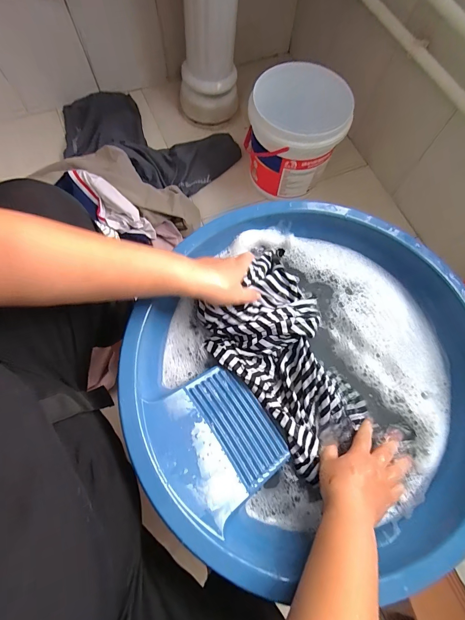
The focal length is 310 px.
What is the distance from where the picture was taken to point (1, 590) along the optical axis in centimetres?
16.2

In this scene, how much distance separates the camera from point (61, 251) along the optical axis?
29.2 cm

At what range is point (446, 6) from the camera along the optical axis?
64.8cm

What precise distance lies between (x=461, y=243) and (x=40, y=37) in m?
1.37

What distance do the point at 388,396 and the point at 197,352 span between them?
28.1cm

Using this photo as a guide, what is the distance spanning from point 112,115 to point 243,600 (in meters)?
1.28

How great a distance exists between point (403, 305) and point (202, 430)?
0.36 meters

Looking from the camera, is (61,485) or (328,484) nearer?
(61,485)

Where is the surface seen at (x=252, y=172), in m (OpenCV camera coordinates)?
(0.063, -0.422, 0.956)

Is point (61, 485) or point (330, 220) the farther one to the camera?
point (330, 220)

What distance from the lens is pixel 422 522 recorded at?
369 mm

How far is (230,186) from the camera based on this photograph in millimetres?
990

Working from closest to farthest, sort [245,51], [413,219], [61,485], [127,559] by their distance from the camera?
1. [61,485]
2. [127,559]
3. [413,219]
4. [245,51]

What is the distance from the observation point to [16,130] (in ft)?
3.60

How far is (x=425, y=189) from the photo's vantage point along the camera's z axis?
34.15 inches

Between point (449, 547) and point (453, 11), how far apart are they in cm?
95.1

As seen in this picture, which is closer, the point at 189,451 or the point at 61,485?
the point at 61,485

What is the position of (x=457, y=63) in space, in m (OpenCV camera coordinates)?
(0.498, -0.544, 0.688)

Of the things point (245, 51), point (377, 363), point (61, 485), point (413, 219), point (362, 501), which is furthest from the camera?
point (245, 51)

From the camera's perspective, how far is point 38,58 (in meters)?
1.00

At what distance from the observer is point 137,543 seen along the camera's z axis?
0.35 metres

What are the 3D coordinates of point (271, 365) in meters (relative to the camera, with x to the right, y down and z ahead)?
(0.056, 0.081, 0.453)

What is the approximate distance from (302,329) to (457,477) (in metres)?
0.26
